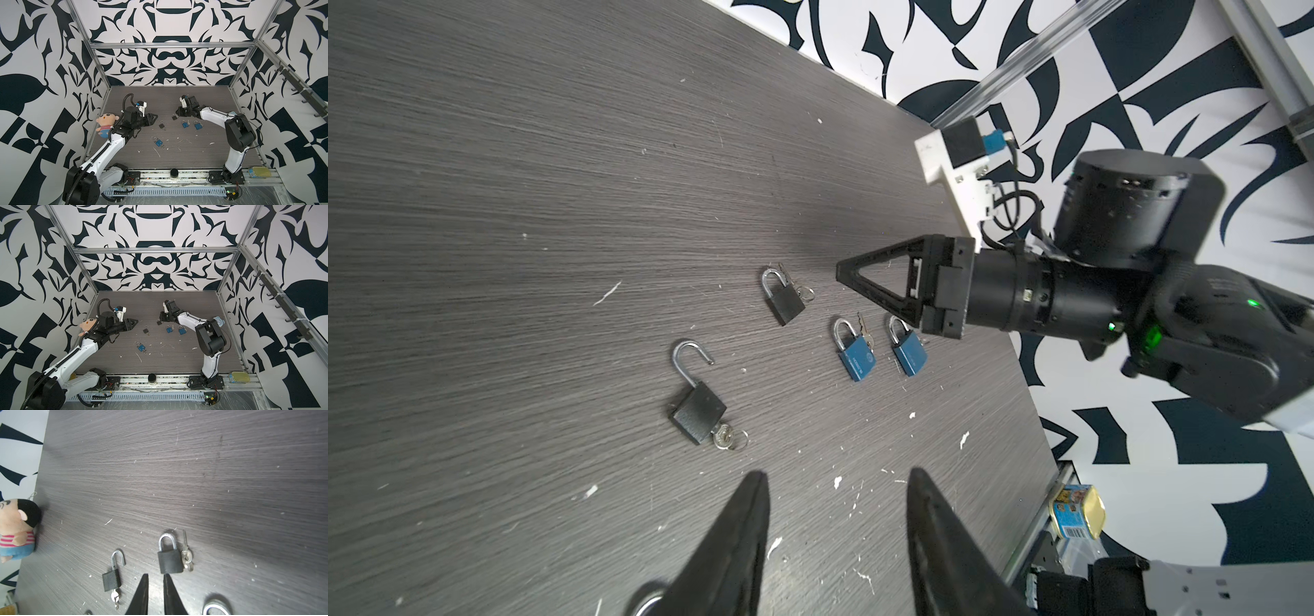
Estimate the extra distance from the camera to point (875, 442) compared with point (556, 349). I need it in cm. A rough figure will do. Don't use digits. Answer: fifteen centimetres
Which one is farther, camera-wise: point (1086, 185) or point (939, 378)? Answer: point (939, 378)
I need to know if point (1030, 472) is closer than 32 centimetres to the camera. Answer: no
Estimate the distance from the camera to point (666, 484). I need it in cm. A rough figure will do. Don't use digits. Answer: twenty-three centimetres
distance from point (666, 484) to point (1086, 185)? I need it in cm. A rough figure will do. Don't use digits. Answer: thirty-two centimetres
From this vantage point, how far off is point (546, 231)? I need it in cm. A rough figure will do. Don't use digits. Answer: twenty-three centimetres
